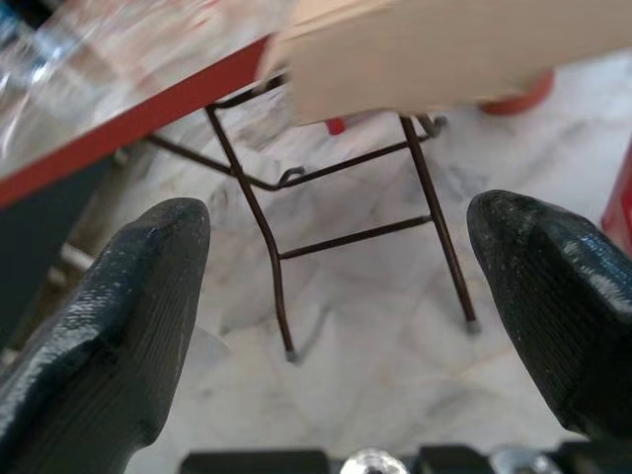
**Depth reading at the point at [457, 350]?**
About 0.775 m.

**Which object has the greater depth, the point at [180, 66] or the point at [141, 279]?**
The point at [180, 66] is the more distant one.

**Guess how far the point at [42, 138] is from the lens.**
Close to 0.240 m.

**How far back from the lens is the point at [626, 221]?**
0.631 m, roughly.

